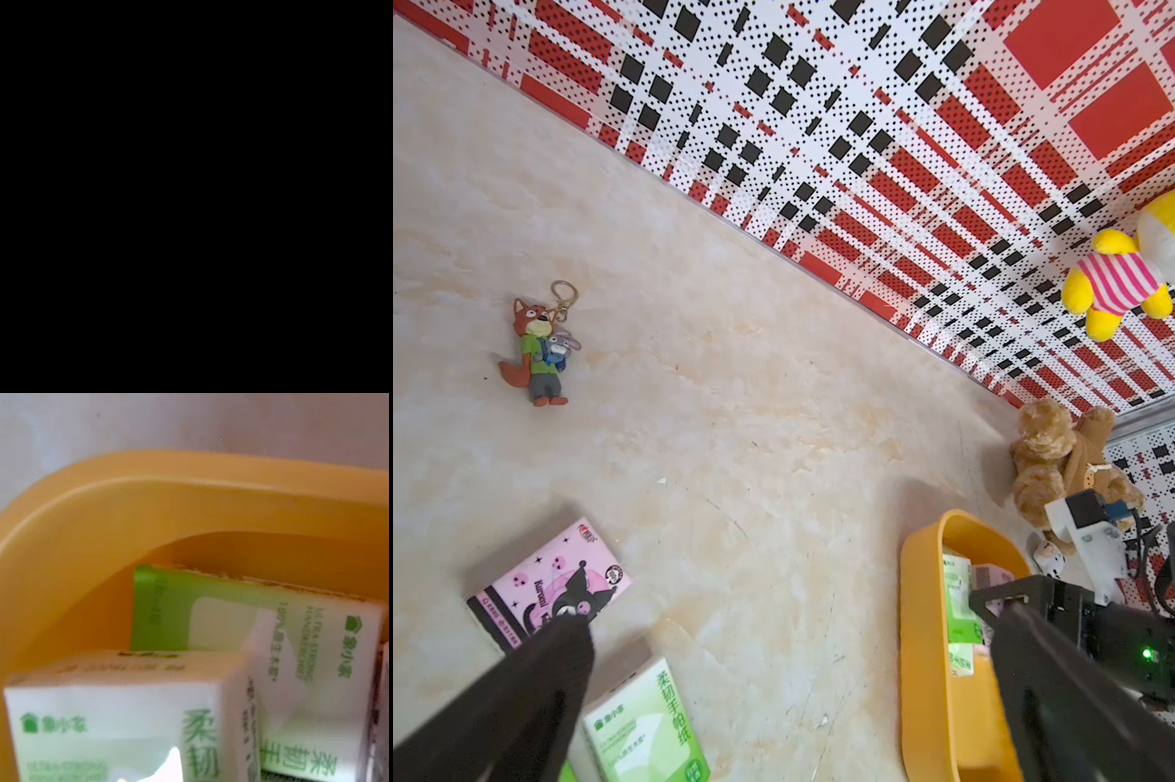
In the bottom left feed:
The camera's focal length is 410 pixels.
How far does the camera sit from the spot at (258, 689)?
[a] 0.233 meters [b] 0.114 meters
b
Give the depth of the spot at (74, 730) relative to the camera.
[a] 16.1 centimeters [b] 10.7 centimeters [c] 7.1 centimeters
b
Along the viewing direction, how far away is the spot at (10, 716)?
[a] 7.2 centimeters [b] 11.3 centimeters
b
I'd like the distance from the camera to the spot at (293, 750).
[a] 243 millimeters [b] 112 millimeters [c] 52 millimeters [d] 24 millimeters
b
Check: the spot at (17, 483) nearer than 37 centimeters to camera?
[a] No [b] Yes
b
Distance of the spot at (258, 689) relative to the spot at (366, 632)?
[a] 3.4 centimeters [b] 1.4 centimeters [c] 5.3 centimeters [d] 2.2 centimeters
a
